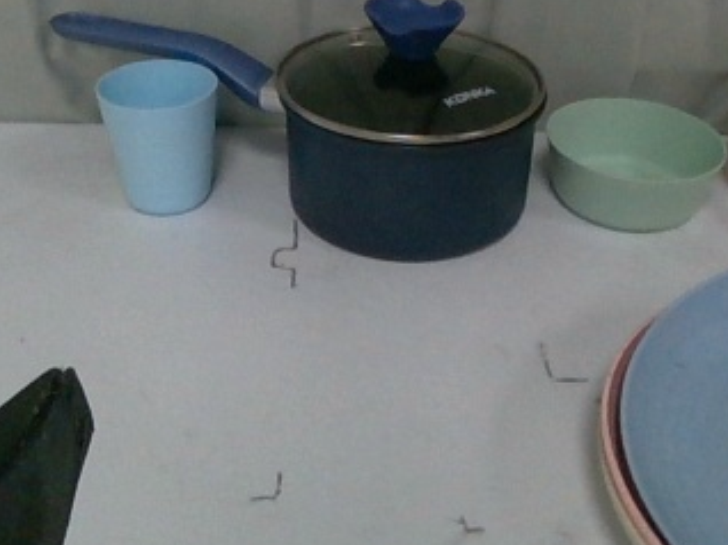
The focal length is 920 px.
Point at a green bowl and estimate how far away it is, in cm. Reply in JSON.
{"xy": [655, 188], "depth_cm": 56.9}
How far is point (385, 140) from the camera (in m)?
0.508
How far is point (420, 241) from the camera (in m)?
0.550
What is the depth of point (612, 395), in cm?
42.5
